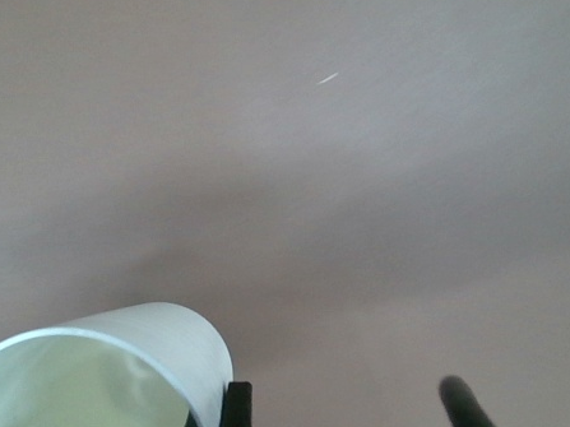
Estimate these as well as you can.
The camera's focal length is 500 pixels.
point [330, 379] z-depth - 30.7cm
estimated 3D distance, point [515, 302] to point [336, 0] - 20.6cm
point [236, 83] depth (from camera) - 28.9cm
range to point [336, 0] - 28.4cm
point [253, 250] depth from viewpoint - 29.9cm
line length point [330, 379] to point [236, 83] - 18.9cm
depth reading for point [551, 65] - 28.7cm
